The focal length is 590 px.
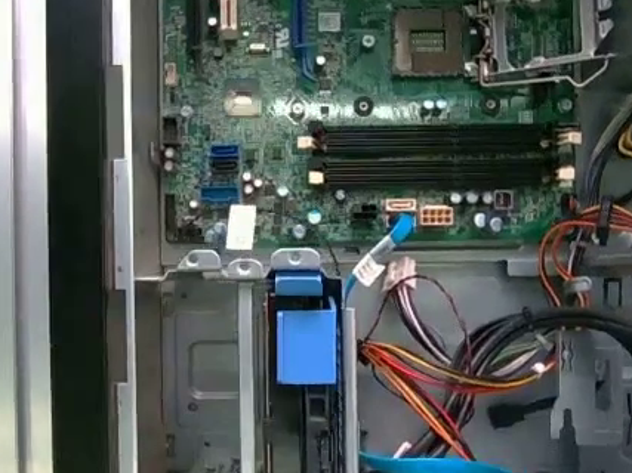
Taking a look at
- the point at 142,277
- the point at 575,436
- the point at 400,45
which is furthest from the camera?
the point at 400,45

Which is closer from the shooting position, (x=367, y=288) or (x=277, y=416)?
(x=277, y=416)

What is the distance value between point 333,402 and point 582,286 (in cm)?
17.6

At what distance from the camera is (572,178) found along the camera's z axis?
336 millimetres

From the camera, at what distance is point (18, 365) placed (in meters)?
0.353

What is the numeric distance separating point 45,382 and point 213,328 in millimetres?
114

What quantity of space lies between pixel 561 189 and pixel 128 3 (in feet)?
0.870

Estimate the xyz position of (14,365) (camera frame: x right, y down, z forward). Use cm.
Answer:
(-19.1, 8.2, 35.2)

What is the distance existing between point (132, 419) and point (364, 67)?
9.78 inches

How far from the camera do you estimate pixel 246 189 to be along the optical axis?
339 mm

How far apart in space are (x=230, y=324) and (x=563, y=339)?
0.188 metres

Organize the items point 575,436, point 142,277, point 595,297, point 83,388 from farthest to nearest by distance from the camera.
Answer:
point 595,297
point 575,436
point 142,277
point 83,388

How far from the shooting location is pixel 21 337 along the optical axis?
35.4 centimetres

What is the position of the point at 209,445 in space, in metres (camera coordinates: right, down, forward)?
(-0.066, 0.129, 0.350)

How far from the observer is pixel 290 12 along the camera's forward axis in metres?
0.354

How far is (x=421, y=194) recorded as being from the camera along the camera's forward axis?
35.0cm

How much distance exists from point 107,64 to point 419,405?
0.683 ft

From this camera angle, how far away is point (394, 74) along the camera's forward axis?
1.162 feet

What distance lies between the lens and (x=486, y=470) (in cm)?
22.7

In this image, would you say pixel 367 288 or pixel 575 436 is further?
pixel 367 288

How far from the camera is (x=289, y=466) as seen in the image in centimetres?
20.6

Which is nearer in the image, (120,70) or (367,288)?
(120,70)

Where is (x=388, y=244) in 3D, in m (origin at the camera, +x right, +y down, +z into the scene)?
(0.036, 0.004, 0.300)
